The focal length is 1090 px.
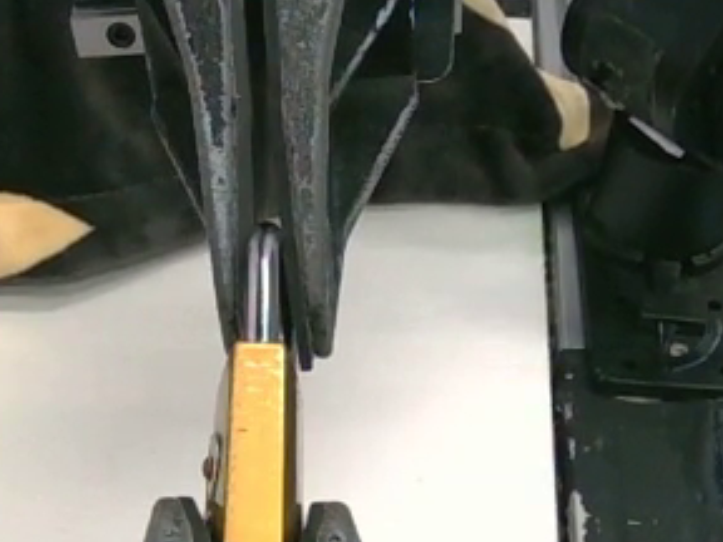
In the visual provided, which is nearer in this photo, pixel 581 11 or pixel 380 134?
pixel 380 134

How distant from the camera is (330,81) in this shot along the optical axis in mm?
169

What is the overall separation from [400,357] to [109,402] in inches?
4.96

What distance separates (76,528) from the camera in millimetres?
397

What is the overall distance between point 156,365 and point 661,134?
0.743ft

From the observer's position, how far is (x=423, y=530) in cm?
40.4

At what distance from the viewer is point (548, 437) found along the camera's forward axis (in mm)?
440

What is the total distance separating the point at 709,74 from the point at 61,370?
11.21 inches

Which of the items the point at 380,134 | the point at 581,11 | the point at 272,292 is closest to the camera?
the point at 272,292

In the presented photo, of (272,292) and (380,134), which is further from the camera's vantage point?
(380,134)

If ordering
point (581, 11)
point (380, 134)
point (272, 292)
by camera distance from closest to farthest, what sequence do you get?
point (272, 292) < point (380, 134) < point (581, 11)

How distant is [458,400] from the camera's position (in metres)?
0.454

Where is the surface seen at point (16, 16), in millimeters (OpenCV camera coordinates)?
(-141, -103, 445)

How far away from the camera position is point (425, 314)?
0.493 m

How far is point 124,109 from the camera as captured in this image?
47.4 cm

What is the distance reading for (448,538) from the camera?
0.402 m

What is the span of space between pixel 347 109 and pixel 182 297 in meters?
0.300

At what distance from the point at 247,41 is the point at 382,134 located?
0.160 feet

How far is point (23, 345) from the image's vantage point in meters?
0.469

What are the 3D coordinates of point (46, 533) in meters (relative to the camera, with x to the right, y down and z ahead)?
(-0.120, 0.099, 0.395)

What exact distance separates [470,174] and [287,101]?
1.275ft

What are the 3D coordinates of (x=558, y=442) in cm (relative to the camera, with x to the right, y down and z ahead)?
(7.9, 7.0, 44.4)
